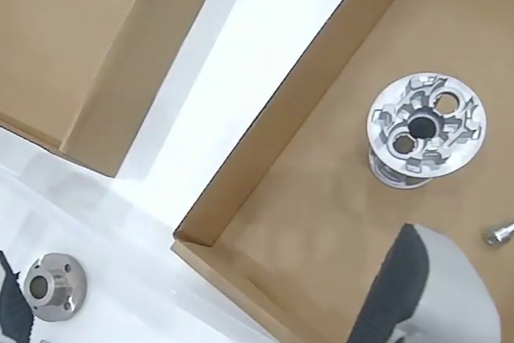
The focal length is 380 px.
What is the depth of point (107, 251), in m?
0.307
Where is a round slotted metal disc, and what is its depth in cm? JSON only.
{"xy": [428, 127], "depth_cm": 20.1}
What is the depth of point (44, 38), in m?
0.355
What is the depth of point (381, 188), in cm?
25.0
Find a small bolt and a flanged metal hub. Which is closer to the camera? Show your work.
Small bolt: at (504, 231), depth: about 22.3 cm
Flanged metal hub: at (56, 286), depth: about 29.1 cm
Compare the depths: 22.3 < 29.1
Closer to the camera: small bolt
